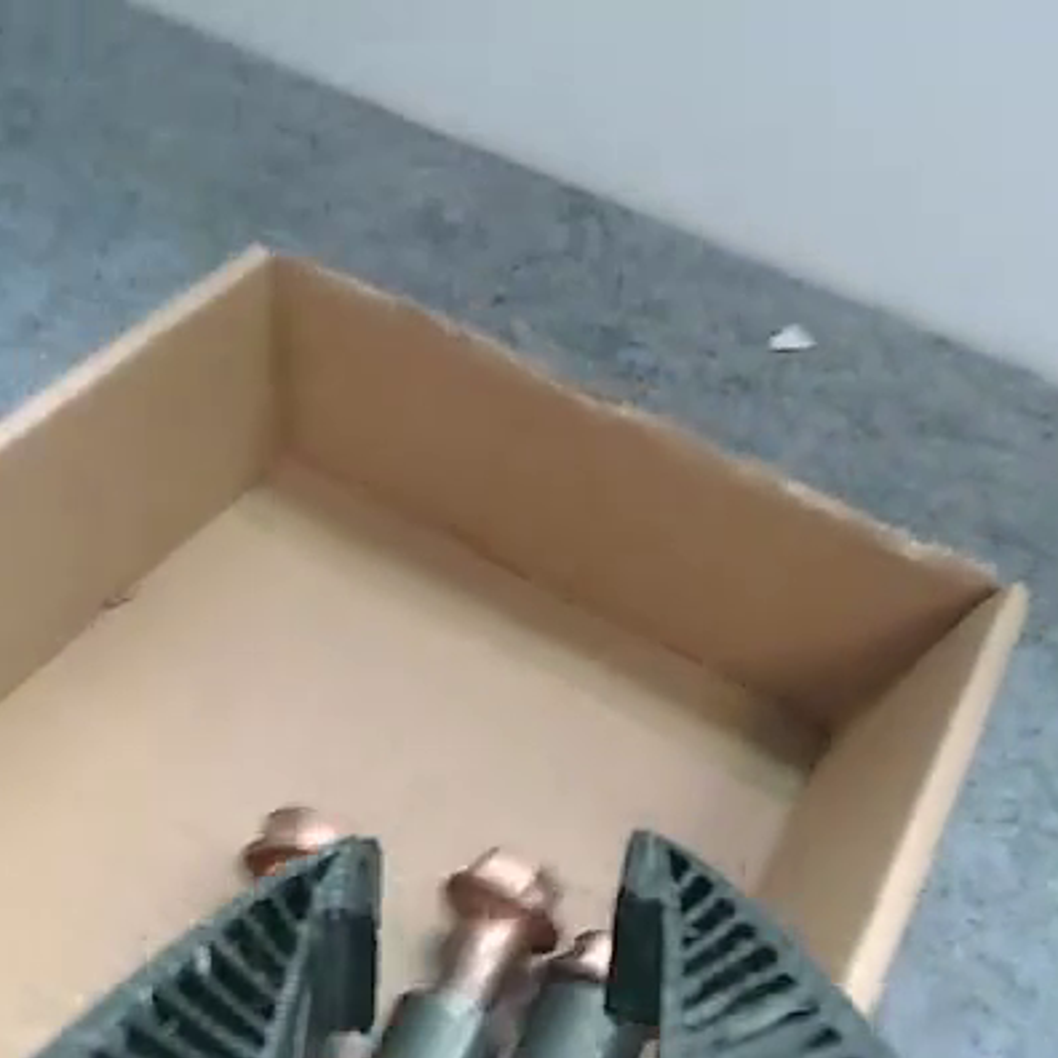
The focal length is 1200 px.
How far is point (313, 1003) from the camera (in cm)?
11.0
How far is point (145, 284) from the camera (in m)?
0.31
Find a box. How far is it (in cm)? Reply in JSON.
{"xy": [305, 549], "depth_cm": 25.0}
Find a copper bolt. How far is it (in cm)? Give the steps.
Position in the image: (295, 829)
Edge pixels: (241, 856), (326, 818)
Size in pixels = √((326 - 241)² + (856 - 818)²) = 93 px
Real size ≈ 1.4 cm
Distance = focal length · real size / size in pixels = 1200 · 1.4 / 93 = 18.1 cm
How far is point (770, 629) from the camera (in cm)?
22.6
